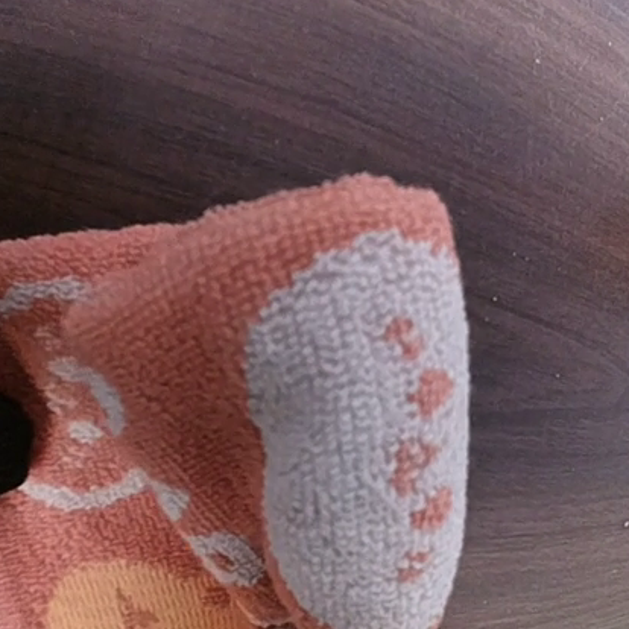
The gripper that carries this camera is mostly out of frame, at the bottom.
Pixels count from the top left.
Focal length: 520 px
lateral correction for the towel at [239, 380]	Left
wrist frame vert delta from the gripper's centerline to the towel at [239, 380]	2.2 inches up
